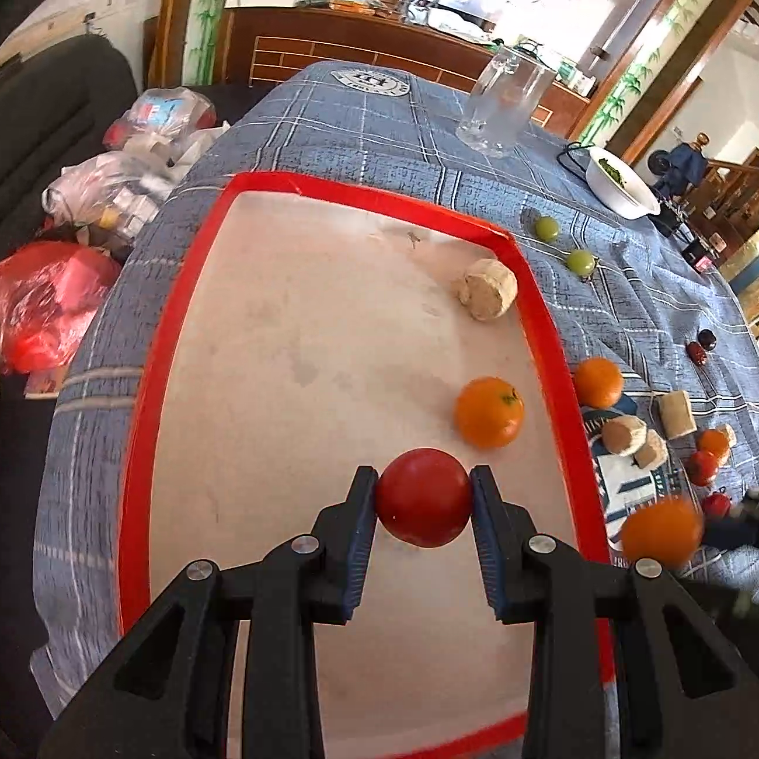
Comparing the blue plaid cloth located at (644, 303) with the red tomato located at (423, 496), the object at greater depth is the blue plaid cloth.
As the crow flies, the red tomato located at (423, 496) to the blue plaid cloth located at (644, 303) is 342 mm.
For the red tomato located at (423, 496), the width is 31 mm.
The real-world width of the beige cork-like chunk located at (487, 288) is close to 35 mm.
